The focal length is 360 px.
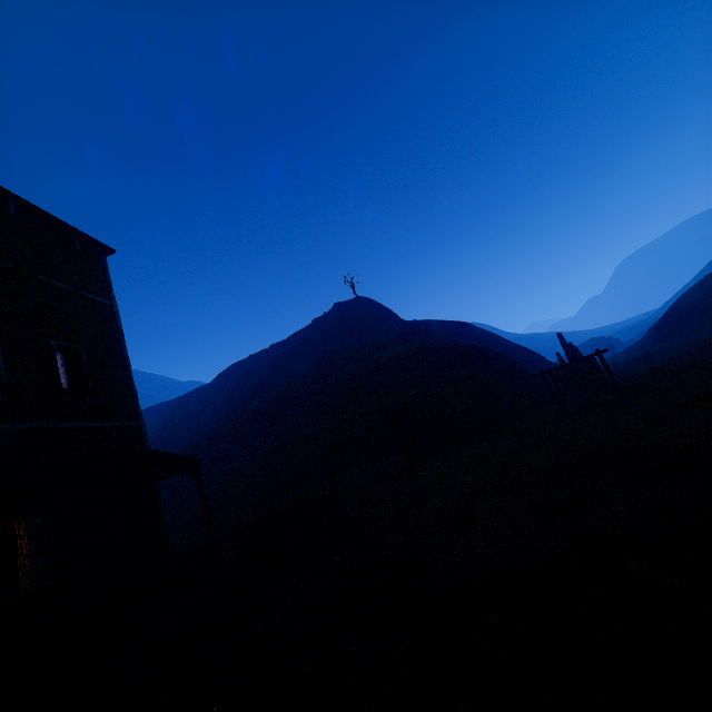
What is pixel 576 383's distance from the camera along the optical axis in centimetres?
1561

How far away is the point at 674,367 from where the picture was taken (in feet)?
57.7

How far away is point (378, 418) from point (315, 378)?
49.3ft

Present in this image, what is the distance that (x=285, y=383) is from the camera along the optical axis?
36844mm

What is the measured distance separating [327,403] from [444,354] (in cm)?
916

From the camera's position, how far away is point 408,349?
2625 cm

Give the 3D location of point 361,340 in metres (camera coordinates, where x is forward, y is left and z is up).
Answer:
(40.12, -0.56, 1.69)

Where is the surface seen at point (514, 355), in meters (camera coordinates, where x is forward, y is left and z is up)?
(39.44, -17.56, 0.06)

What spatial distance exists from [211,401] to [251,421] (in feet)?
89.8

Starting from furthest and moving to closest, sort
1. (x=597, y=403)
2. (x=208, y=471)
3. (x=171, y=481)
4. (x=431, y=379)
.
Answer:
(x=171, y=481), (x=208, y=471), (x=431, y=379), (x=597, y=403)

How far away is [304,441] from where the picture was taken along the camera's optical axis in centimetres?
2078

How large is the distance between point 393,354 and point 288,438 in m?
10.2

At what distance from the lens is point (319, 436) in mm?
20219

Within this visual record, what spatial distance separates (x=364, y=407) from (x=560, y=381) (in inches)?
416

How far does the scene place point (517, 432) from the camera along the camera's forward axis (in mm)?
16141

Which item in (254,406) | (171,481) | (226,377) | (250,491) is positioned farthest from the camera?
(226,377)

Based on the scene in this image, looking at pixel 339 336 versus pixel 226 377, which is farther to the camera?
pixel 226 377

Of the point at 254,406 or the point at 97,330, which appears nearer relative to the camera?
the point at 97,330

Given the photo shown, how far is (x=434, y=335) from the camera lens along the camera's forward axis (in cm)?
3491

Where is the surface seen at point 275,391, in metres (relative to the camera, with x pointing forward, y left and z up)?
(34.81, 7.89, -3.43)

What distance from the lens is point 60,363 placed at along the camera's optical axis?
11391mm

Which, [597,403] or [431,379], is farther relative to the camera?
[431,379]

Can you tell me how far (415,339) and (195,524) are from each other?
22.0 metres
